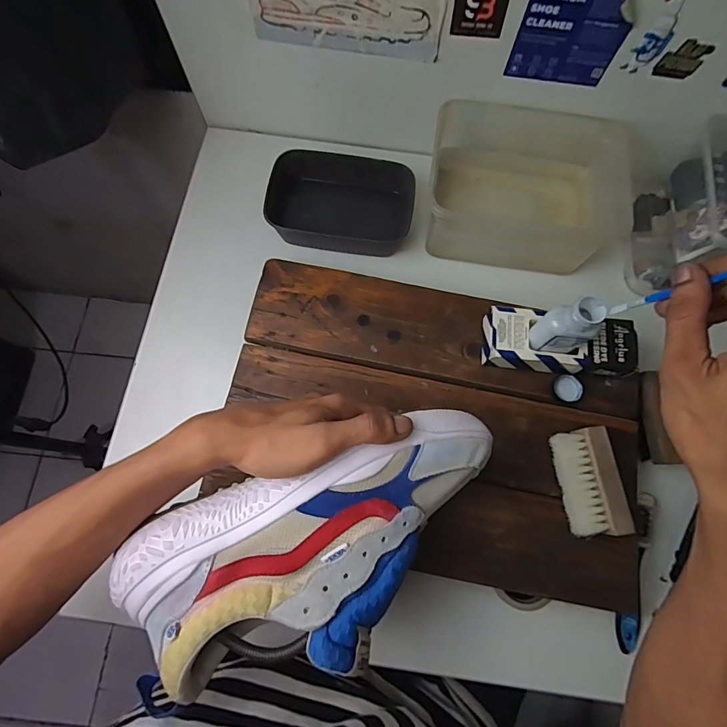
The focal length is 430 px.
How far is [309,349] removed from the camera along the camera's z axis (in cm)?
45.3

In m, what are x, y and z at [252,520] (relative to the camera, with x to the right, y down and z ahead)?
(-0.077, 0.109, 0.297)

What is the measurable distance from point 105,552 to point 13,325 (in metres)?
1.246

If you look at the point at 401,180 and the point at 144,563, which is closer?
the point at 144,563

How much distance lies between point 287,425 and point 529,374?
10.68 inches

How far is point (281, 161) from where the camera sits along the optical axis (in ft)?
1.688

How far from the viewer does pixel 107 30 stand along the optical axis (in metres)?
0.437

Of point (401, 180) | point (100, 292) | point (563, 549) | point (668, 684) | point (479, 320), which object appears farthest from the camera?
point (100, 292)

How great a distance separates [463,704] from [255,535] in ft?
1.093

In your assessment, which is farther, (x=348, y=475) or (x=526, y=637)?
(x=526, y=637)

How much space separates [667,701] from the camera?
268mm

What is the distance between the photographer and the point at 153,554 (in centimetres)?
29.0

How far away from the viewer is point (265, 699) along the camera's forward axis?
13.34 inches

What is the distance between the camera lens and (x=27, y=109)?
16.00 inches

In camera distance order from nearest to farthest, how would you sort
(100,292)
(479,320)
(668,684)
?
(668,684), (479,320), (100,292)

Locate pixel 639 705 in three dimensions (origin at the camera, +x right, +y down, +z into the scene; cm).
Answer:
(18.6, 23.1, 28.8)

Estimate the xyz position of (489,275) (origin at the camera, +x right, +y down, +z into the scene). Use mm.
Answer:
(163, -115, 555)

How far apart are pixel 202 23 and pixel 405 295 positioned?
1.163ft

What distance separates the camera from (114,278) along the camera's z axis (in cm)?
128.0

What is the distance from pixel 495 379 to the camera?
1.444 ft

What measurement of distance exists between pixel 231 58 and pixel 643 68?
438 millimetres

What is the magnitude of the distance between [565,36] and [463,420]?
0.388 meters

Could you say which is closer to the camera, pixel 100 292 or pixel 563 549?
pixel 563 549
